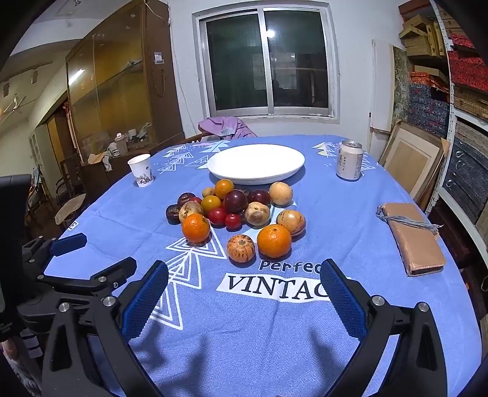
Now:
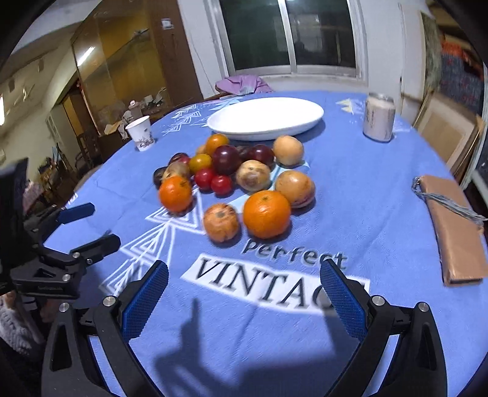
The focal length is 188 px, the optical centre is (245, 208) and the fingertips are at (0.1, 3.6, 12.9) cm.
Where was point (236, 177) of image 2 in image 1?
[245, 215]
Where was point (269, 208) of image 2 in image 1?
[278, 236]
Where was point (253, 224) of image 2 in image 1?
[267, 248]
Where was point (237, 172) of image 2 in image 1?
[246, 211]
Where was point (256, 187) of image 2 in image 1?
[261, 223]
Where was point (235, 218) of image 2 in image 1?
[252, 244]
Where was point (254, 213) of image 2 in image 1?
[267, 240]
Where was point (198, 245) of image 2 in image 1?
[221, 267]
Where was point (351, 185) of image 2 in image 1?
[330, 216]
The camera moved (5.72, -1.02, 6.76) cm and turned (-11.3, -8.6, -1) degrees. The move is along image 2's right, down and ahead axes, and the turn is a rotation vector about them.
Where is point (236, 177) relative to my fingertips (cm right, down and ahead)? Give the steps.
In image 1: (245, 215)
Lens distortion: small
With the camera's turn undone = (245, 215) rotated by (11.3, 8.6, 1) degrees = (274, 178)
Disparity in x = 274 - 236 = 38 px
Pixels from centre = 274 - 245 = 29 px
Depth = (focal length · move right - pixels from centre · move ahead) / disparity = (188 · 5.72 - 29 · 6.76) / 38 = (1075.36 - 196.04) / 38 = 879.32 / 38 = 23.1 cm
Right of the camera = (x - centre x) · depth / focal length = (236 - 245) · 23.1 / 188 = -1.1 cm
Down from the camera = (y - centre y) · depth / focal length = (177 - 208) · 23.1 / 188 = -3.8 cm
From the fingertips = (right, down, depth) - fingertips = (-1.1, -3.8, 23.1) - (0.1, 3.6, 12.9) = (-1.2, -7.4, 10.2) cm
Would closing now pinch that exact spot? no
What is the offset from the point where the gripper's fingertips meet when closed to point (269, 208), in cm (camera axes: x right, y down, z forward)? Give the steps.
In image 1: (278, 236)
Lens distortion: small
With the camera's turn undone = (278, 236) rotated by (11.3, 8.6, 1) degrees = (307, 200)
Disparity in x = 307 - 269 = 38 px
Pixels from centre = 307 - 245 = 62 px
Depth = (focal length · move right - pixels from centre · move ahead) / disparity = (188 · 5.72 - 62 · 6.76) / 38 = (1075.36 - 419.12) / 38 = 656.24 / 38 = 17.3 cm
Right of the camera = (x - centre x) · depth / focal length = (269 - 245) · 17.3 / 188 = 2.2 cm
Down from the camera = (y - centre y) · depth / focal length = (208 - 208) · 17.3 / 188 = 0.0 cm
From the fingertips = (right, down, depth) - fingertips = (2.2, 0.0, 17.3) - (0.1, 3.6, 12.9) = (2.1, -3.6, 4.4) cm
Would closing now pinch that exact spot? no
